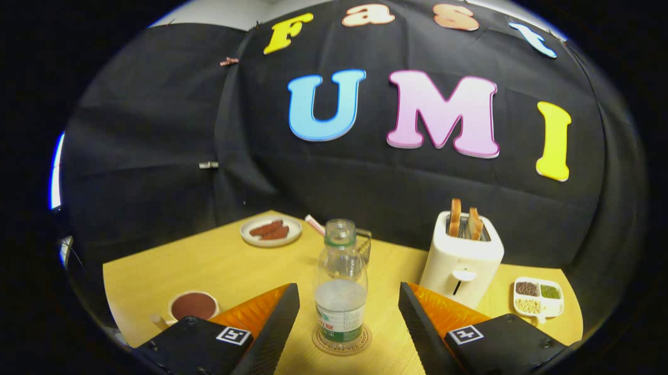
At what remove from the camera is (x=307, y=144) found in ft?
2.383

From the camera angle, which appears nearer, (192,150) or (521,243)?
(521,243)

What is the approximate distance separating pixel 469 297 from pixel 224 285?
1.518ft

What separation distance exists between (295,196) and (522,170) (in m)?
0.796

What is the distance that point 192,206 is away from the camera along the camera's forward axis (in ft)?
2.943

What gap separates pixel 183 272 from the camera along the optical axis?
0.365 m

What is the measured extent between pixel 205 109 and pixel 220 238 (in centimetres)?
79.6

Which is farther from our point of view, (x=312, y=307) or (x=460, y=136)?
(x=460, y=136)

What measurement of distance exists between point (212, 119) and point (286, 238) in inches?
34.80

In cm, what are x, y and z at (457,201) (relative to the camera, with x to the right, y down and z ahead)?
(21.2, 2.5, 30.7)

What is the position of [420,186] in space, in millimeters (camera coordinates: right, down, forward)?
(244, -7, 550)

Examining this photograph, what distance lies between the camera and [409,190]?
0.567 m

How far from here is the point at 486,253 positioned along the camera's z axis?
211 mm

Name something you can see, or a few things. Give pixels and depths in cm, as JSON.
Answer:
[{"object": "cup", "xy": [194, 305], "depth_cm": 20.4}, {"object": "wooden table", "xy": [208, 265], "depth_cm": 41.8}, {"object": "bottle", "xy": [339, 283], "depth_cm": 17.3}, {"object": "round coaster", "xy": [343, 350], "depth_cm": 20.1}, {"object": "toaster", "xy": [462, 258], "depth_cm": 22.3}]

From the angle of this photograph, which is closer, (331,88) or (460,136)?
(460,136)

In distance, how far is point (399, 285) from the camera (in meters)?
0.376

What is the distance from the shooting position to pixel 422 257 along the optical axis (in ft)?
1.605

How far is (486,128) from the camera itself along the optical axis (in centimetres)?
43.3
